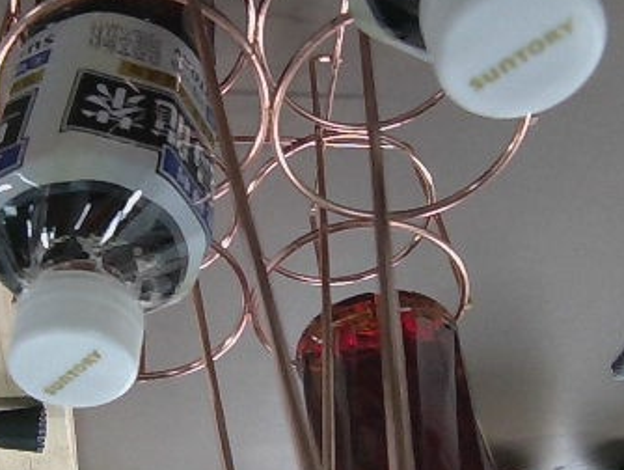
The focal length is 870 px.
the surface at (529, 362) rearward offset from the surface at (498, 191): 15 cm
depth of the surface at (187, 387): 62 cm
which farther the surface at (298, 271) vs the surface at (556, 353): the surface at (556, 353)
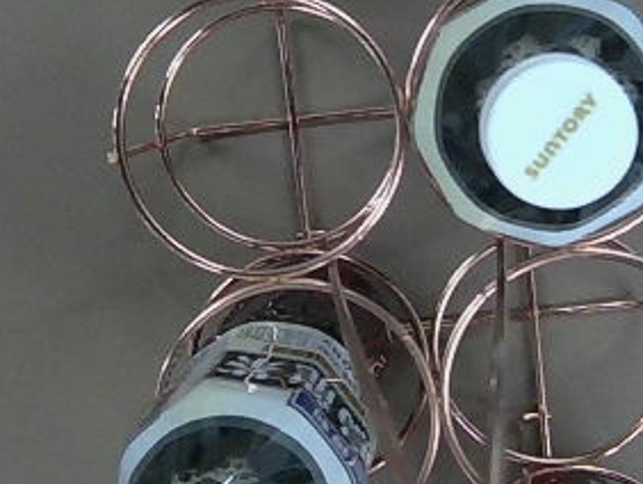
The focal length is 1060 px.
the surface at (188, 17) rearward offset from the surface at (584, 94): 20 cm
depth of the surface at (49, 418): 44 cm
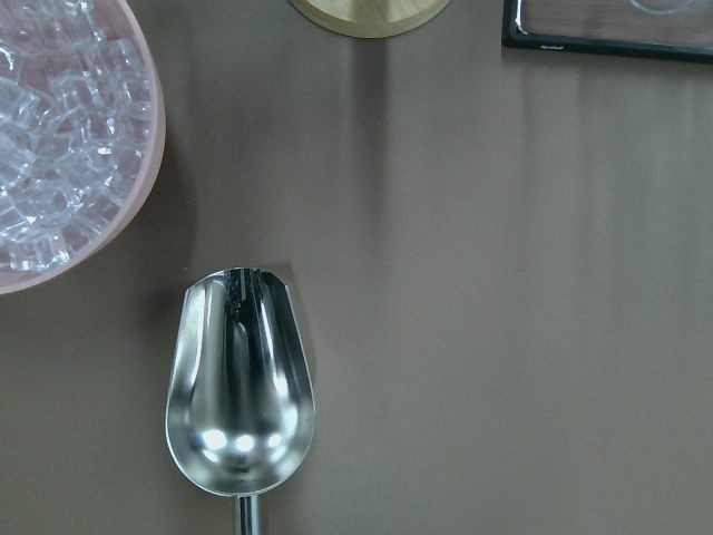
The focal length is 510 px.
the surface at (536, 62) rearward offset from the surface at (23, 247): 8 cm
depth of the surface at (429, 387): 38 cm
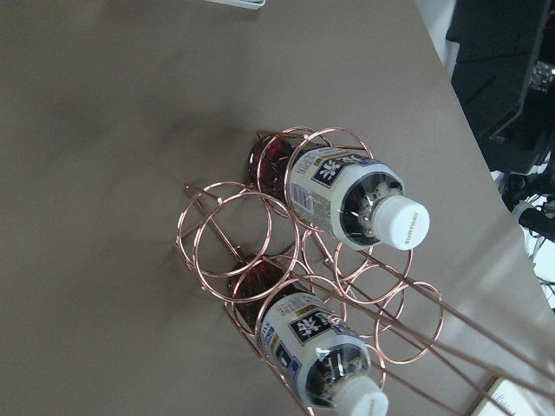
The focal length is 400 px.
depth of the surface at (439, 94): 46 cm
